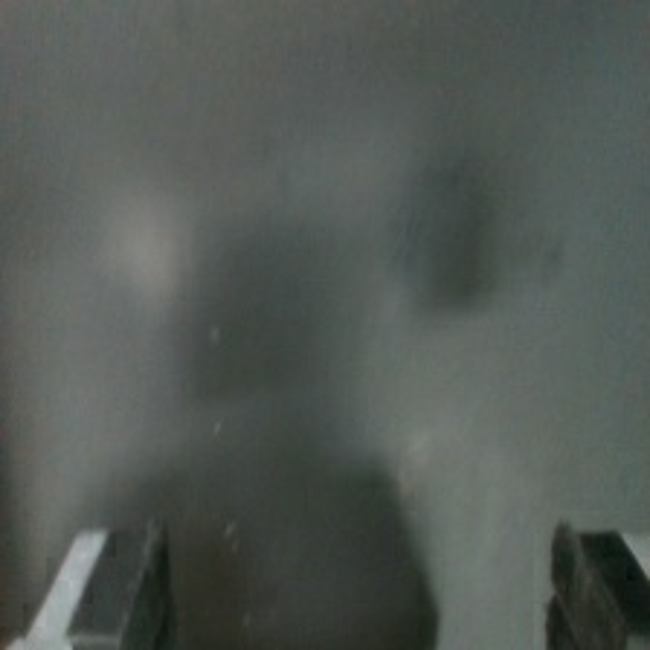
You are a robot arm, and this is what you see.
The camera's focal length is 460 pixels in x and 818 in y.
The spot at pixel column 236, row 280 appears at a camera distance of 94 mm.
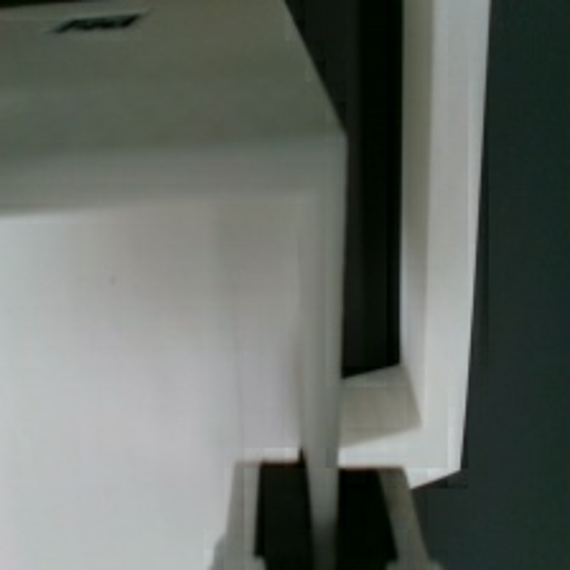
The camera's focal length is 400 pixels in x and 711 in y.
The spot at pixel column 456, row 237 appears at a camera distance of 161 mm.
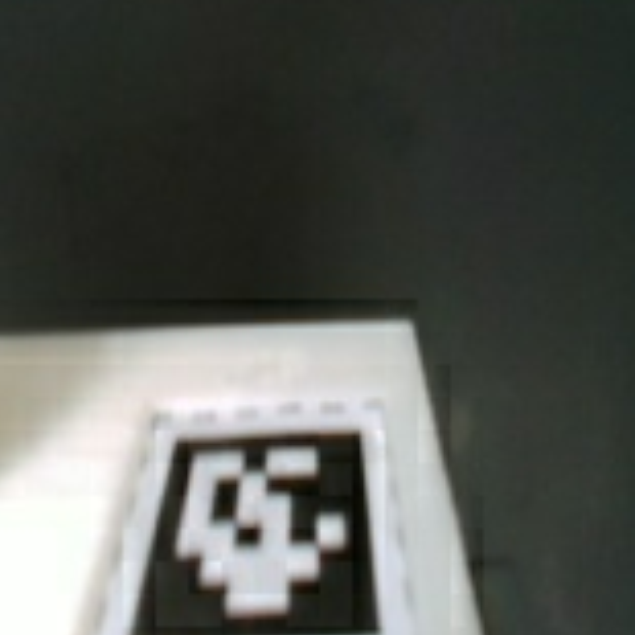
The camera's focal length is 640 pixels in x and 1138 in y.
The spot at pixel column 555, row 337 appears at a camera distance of 137 mm.
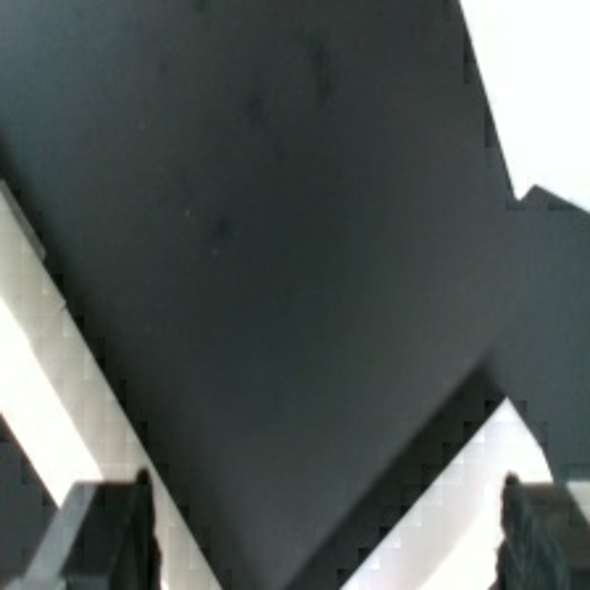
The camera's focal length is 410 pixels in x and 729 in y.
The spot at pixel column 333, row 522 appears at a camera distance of 216 mm.
